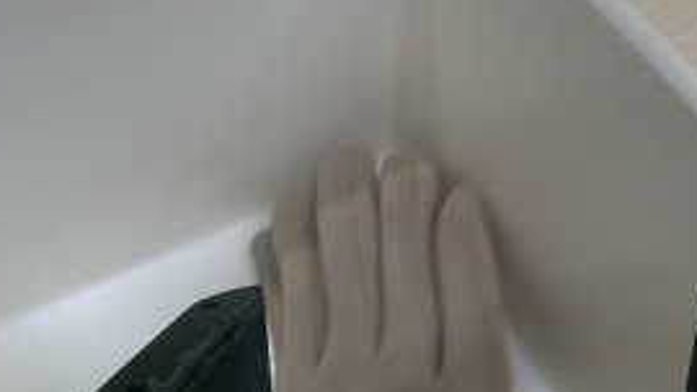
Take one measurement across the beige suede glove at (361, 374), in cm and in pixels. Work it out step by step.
Real size ≈ 8.8 cm
Opposite edges: (281, 378), (508, 368)
Size in pixels = √((508 - 281)² + (378 - 368)²) = 227 px
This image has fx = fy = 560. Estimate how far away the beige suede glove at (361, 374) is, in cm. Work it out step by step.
Depth = focal length · real size / size in pixels = 560 · 8.8 / 227 = 21.7 cm
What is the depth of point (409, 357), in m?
0.219
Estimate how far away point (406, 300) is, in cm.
22.6
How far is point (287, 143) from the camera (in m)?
0.232
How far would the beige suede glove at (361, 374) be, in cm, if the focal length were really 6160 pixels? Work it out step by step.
Depth = focal length · real size / size in pixels = 6160 · 8.8 / 227 = 238.8 cm
